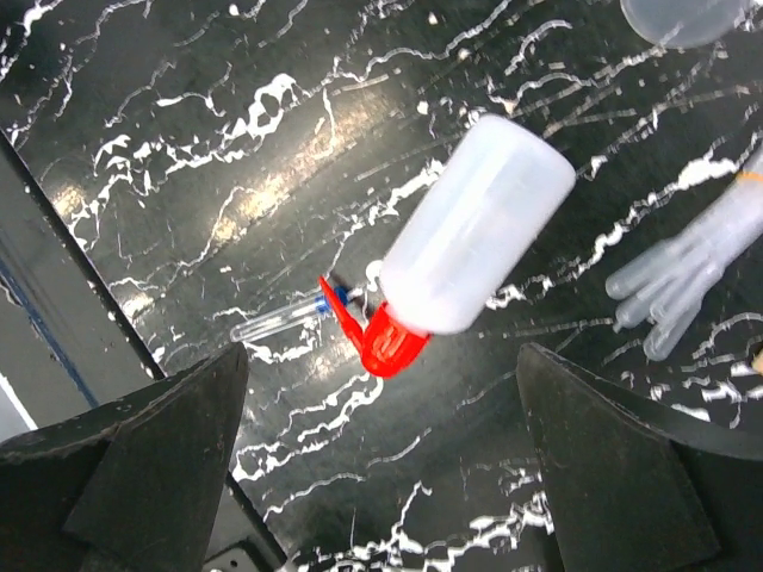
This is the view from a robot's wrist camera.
Reading the scene right to left like a line of text, which comes first, the squeeze bottle at (504, 181) or the small tube at (663, 339)?
(A) the squeeze bottle
(B) the small tube
Answer: (B) the small tube
If the image were rotated by four quarter turns, would the small tube at (663, 339) sit on the right or left?
(A) right
(B) left
Answer: (A) right
Which direction in the camera image, right or left, would you advise sending the gripper so it ends up farther from the squeeze bottle at (504, 181)?
(A) right
(B) left
Answer: (B) left
